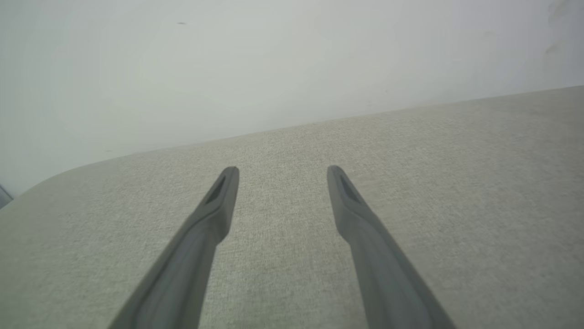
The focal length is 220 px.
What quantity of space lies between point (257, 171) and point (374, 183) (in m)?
0.121

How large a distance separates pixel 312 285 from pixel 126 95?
544 millimetres

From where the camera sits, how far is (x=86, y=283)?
15.3 cm

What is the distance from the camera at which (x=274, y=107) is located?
51.7 centimetres

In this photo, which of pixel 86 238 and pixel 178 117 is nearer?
pixel 86 238

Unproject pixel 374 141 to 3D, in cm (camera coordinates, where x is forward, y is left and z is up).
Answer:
(26.2, -9.9, 1.8)

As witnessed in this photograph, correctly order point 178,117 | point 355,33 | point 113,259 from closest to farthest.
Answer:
1. point 113,259
2. point 355,33
3. point 178,117

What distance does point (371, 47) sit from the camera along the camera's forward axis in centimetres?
47.2

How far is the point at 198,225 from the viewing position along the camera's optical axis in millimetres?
73

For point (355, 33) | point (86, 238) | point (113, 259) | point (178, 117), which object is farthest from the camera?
point (178, 117)

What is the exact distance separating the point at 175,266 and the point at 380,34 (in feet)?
1.767

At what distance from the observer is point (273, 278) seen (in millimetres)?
141

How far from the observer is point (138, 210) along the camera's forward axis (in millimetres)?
215

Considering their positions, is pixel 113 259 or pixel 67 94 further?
pixel 67 94

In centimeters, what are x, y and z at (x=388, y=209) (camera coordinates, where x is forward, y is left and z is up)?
(17.4, -7.7, -4.1)

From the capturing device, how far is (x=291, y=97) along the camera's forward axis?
1.672ft

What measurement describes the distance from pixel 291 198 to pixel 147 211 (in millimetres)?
140

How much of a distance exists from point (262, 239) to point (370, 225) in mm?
115

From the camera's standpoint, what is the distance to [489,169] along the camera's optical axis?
0.195 meters

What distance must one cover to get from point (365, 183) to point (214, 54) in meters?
0.406

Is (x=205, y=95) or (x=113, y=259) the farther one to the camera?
(x=205, y=95)

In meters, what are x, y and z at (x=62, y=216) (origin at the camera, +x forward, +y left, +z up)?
(0.227, 0.246, -0.065)

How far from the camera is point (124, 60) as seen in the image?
43.6 centimetres
